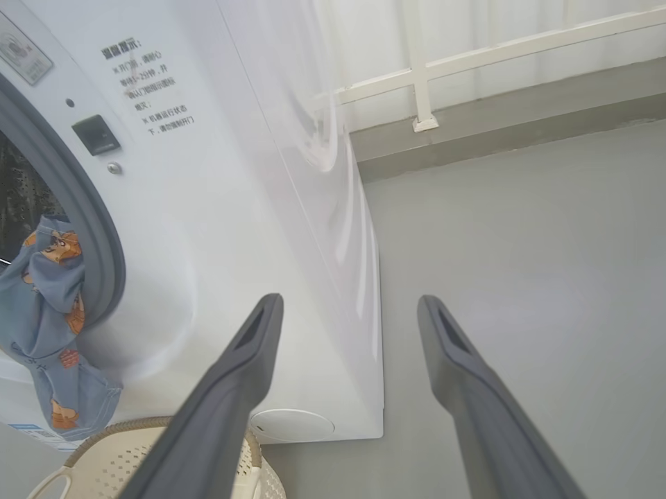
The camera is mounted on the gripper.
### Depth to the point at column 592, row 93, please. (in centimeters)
About 95 centimeters

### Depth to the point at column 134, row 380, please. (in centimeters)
About 38 centimeters

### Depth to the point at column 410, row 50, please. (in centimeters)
About 101 centimeters

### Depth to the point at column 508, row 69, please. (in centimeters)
About 108 centimeters

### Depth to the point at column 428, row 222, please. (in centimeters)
About 84 centimeters

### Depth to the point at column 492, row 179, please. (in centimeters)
About 89 centimeters

